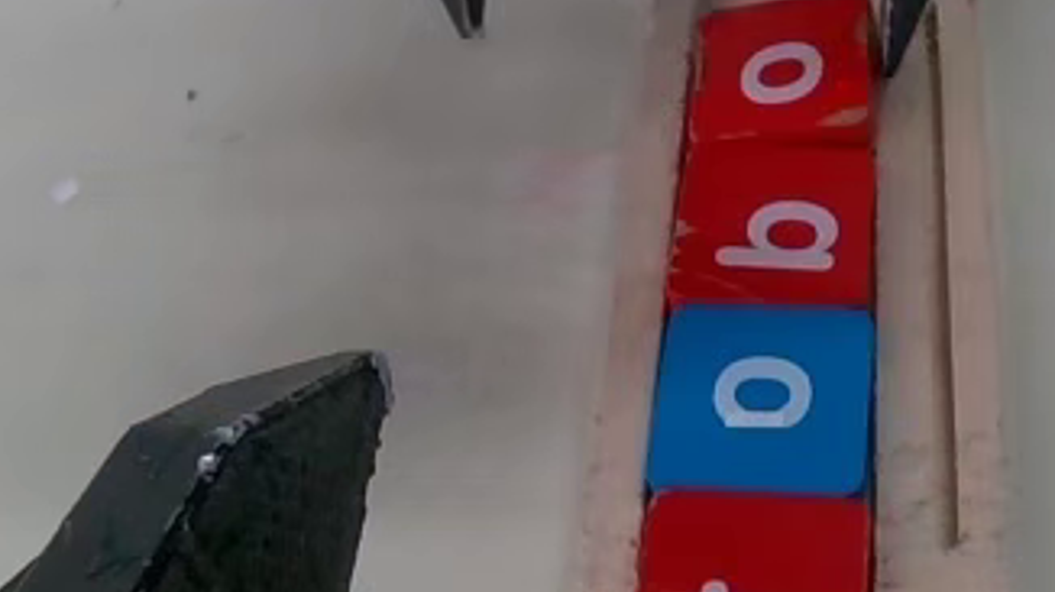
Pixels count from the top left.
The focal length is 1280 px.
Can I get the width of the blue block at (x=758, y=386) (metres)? 0.030 metres.
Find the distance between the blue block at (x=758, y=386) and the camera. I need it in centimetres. 17.7 centimetres.
